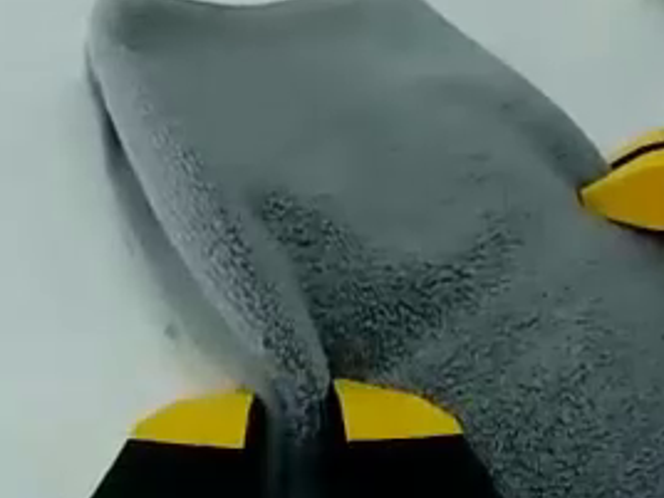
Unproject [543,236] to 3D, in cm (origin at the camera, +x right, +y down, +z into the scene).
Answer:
(7.0, -0.2, 16.4)

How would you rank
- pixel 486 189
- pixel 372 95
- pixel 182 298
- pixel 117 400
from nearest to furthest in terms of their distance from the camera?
pixel 117 400 → pixel 182 298 → pixel 486 189 → pixel 372 95

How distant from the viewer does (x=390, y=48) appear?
0.708 feet

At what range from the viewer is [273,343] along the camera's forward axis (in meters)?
0.119

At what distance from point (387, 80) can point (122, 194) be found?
110 mm

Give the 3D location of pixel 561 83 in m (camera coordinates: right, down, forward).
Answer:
(0.137, -0.093, 0.279)

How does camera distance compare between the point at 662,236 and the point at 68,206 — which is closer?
the point at 68,206

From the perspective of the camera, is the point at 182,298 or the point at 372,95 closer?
the point at 182,298

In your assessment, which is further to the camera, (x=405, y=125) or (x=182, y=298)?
(x=405, y=125)

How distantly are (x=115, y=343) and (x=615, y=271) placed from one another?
156mm

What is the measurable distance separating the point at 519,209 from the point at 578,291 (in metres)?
0.036

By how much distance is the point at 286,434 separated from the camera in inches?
4.36

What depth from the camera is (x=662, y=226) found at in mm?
162

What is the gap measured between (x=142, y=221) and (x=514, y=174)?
128mm

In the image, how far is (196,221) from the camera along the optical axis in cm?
13.4

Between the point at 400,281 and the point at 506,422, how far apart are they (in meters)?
0.047

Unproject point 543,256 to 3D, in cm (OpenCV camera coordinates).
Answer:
(6.7, 0.4, 15.8)

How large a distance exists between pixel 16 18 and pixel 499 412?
0.279 m

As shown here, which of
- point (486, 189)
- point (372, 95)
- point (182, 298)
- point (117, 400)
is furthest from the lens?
point (372, 95)

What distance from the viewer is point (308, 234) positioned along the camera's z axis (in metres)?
0.142

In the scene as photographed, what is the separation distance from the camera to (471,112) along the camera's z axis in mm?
195

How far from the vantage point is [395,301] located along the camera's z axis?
137 millimetres

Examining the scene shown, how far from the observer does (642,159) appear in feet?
0.547
